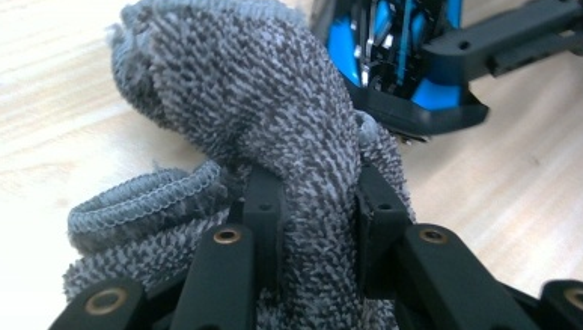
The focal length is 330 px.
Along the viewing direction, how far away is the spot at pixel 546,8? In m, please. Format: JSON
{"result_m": 0.102}
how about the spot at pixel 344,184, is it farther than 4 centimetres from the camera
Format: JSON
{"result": true}
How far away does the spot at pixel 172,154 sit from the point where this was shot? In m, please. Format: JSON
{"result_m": 0.119}
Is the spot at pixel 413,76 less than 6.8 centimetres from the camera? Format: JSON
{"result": false}
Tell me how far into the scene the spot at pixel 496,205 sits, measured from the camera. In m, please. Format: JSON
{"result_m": 0.147}
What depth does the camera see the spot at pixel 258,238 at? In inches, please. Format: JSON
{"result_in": 2.7}
